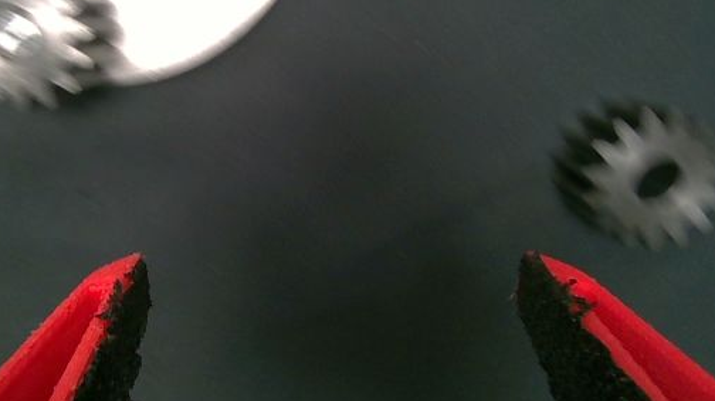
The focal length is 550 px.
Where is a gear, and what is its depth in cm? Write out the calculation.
Position in the image: (643, 172)
Edges: (574, 133), (709, 210)
Size in the image = sqrt((709 - 574)**2 + (210 - 133)**2) = 155 px
True size ~ 5.1 cm
Depth = focal length * true size / size in the image = 550 * 5.1 / 155 = 18.1 cm
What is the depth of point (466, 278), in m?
0.19
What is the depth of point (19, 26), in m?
0.15
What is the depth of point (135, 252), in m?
0.19
